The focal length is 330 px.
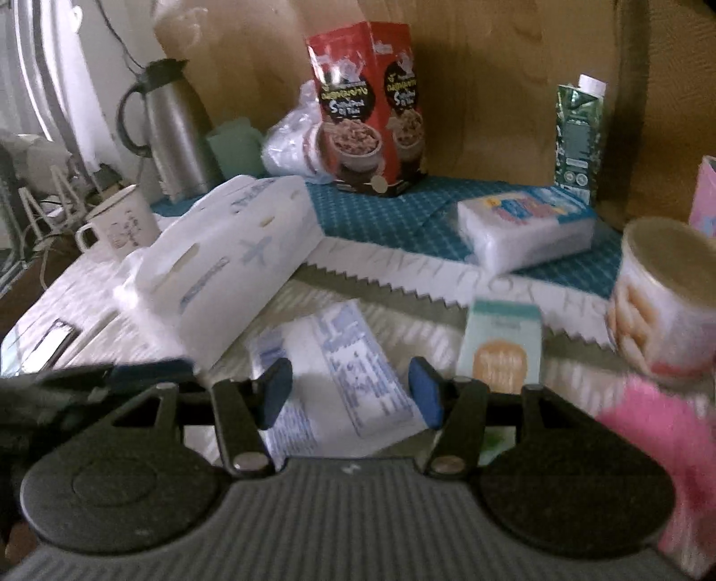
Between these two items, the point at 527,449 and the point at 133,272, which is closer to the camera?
the point at 527,449

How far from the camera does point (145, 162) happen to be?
595 millimetres

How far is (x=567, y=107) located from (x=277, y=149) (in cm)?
35.3

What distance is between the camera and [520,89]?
0.275 m

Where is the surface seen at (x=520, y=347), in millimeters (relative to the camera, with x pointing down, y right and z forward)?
(27, 81, 143)

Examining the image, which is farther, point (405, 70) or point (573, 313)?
point (405, 70)

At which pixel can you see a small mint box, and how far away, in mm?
(501, 353), 143 mm

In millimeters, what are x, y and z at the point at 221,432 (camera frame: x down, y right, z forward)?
(31, -28, 65)

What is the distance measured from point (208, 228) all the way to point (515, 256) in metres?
0.196

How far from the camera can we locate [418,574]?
0.033 m

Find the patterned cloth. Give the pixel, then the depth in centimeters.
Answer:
(67, 286), 37.5 centimeters

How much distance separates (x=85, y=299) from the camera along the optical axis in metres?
0.323

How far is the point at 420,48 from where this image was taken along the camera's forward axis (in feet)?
0.995

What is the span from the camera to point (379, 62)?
25.4 cm

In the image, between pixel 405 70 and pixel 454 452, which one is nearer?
pixel 454 452

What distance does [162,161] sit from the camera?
0.470 metres

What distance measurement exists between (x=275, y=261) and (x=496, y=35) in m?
0.320

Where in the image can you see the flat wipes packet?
(331, 380)

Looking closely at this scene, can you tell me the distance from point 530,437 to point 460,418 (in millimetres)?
18

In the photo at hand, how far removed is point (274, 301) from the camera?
23.3cm
